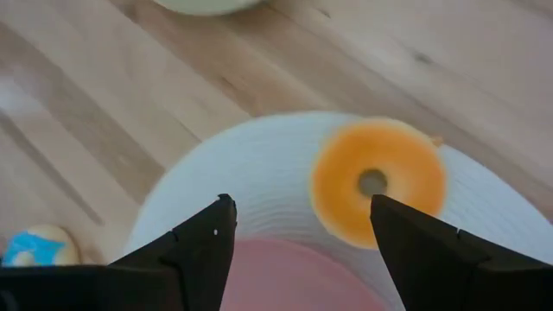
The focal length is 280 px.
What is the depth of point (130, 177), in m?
0.27
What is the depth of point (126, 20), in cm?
26.1
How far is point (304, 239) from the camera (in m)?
0.21
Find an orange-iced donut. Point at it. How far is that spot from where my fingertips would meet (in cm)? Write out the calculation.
Where the fingertips would meet: at (303, 206), depth ≈ 10.9 cm
Orange-iced donut: at (378, 182), depth ≈ 17.2 cm
Ahead = object depth - fingertip depth = 17.2 - 10.9 = 6.3 cm
Right of the fingertips ≈ 5.1 cm
Down from the fingertips ≈ -0.4 cm
Straight-line distance = sqrt(ahead^2 + right^2 + down^2) = sqrt(6.3^2 + 5.1^2 + (-0.4)^2) = 8.1 cm
